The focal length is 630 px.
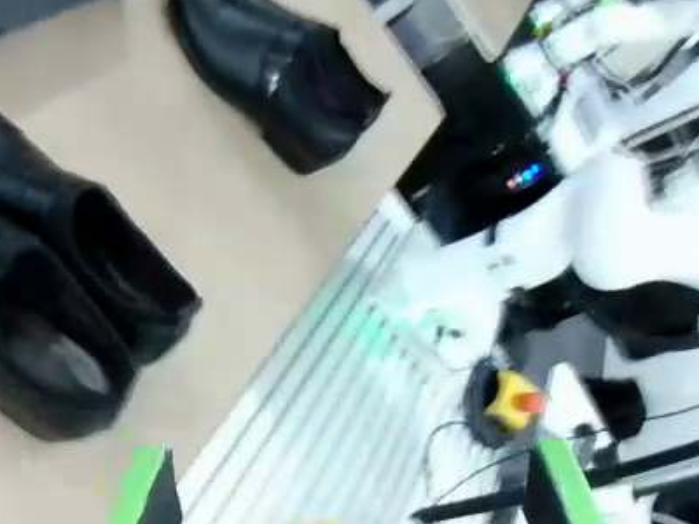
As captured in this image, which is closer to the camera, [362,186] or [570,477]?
[570,477]

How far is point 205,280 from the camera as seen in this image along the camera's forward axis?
552mm

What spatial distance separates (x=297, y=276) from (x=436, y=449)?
0.439m

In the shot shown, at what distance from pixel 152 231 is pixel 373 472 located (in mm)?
467

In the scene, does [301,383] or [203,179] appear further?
[301,383]

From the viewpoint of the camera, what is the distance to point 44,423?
348 millimetres

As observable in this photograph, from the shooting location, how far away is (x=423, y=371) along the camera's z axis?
0.982 meters

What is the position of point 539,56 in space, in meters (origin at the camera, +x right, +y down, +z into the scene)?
(0.617, -0.675, 1.941)

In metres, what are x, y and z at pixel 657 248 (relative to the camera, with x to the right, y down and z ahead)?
(0.383, -0.018, 0.726)

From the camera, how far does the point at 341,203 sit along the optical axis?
74.6 centimetres

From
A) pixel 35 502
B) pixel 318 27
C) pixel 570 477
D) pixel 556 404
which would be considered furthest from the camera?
pixel 556 404

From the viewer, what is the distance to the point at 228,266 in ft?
1.901

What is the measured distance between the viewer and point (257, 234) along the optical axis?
62.3 centimetres

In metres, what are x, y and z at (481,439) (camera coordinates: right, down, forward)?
(0.224, 0.300, 1.031)

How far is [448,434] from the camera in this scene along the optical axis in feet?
3.194

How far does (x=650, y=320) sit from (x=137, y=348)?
231.8 centimetres

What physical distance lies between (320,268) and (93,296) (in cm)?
33.1

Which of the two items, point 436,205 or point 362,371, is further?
point 436,205

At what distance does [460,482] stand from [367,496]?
22.3 centimetres

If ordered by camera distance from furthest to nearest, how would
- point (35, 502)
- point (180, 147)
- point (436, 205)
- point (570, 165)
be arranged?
point (436, 205) > point (570, 165) > point (180, 147) > point (35, 502)

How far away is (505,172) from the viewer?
2.907 meters

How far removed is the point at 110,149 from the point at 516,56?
1698mm

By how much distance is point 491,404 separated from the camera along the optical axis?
104.3cm
